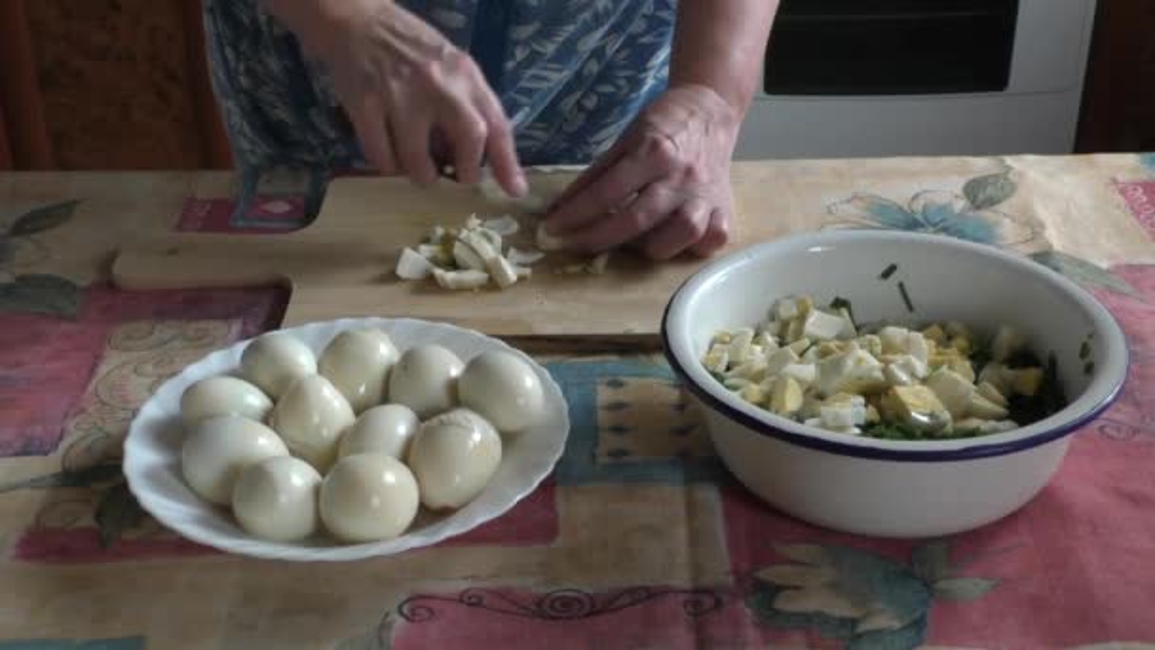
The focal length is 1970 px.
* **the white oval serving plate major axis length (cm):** 24.5
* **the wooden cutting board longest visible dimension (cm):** 46.1
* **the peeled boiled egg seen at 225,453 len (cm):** 5.2
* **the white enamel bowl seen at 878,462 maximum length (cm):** 24.8
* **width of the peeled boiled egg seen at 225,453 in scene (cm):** 3.4
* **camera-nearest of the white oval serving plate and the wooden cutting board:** white oval serving plate
